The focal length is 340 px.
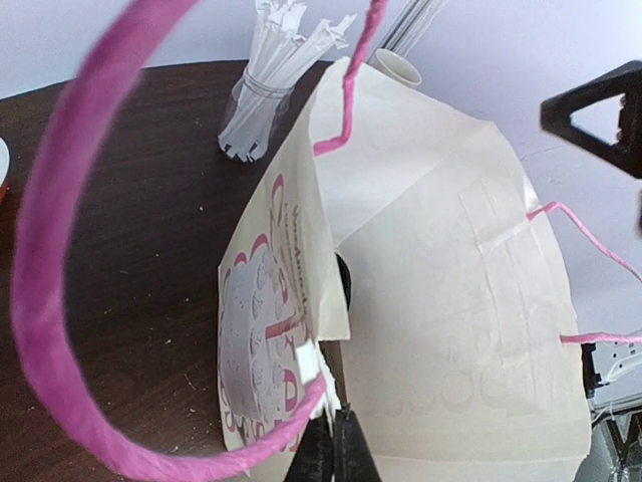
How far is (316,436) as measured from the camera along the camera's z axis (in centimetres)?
7.4

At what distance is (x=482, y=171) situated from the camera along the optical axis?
0.227 meters

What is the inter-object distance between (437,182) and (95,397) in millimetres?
349

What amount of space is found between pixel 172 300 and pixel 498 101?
0.678 m

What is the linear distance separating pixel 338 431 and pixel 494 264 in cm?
18.1

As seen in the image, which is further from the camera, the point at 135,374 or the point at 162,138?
the point at 162,138

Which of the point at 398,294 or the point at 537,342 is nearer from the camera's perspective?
the point at 537,342

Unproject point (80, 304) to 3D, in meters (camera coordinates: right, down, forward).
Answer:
(-0.244, 0.053, 0.264)

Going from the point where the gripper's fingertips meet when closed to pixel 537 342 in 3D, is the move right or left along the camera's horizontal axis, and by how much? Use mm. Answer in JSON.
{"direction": "right", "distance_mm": 133}

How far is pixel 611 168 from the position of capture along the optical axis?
0.458m

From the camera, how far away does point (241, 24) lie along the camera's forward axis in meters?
0.479

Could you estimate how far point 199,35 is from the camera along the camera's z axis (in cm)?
45.3

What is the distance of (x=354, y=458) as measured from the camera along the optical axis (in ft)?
0.214

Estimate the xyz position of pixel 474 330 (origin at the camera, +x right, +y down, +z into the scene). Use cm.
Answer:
(10.1, 5.6, 21.7)

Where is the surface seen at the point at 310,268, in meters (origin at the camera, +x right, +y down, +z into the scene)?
(-0.007, 0.006, 0.108)

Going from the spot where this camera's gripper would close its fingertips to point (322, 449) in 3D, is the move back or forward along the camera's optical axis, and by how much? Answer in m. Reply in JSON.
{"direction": "back", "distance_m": 0.024}

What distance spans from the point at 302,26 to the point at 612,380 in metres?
0.787

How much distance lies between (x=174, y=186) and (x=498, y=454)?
41.2 centimetres

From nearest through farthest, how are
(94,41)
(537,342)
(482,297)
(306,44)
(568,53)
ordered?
(537,342), (482,297), (306,44), (94,41), (568,53)

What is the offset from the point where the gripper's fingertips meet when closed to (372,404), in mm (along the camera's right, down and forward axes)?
(36, 82, 181)

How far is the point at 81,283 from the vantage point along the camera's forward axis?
0.895 ft

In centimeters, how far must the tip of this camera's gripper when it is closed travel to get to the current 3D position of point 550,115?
16.5

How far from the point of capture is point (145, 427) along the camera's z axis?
0.806 feet

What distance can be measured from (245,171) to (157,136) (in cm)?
13.0

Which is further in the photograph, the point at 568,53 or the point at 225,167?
the point at 568,53

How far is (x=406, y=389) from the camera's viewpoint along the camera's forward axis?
250mm

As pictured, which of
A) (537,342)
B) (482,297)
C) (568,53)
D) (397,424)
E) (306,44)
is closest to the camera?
(537,342)
